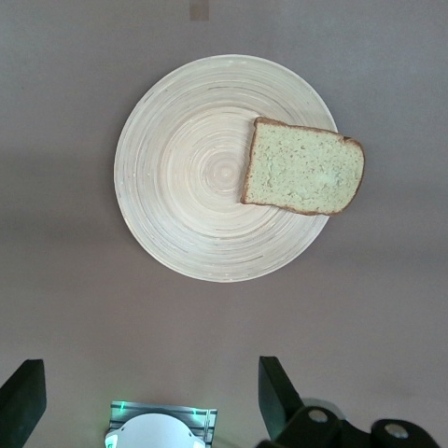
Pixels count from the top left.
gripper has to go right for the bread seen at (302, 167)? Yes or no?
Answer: Yes
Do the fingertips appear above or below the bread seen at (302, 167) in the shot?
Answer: Below
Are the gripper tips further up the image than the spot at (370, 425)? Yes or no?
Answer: Yes
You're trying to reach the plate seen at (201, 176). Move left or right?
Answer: right
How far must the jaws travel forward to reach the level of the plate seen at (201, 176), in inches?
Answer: 13.9
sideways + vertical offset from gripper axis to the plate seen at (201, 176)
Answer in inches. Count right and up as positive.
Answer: (1.7, 4.1)
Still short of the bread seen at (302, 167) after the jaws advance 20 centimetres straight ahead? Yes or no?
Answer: Yes
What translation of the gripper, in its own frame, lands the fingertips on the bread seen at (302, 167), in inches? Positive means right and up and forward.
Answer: (6.7, 4.5, 12.1)
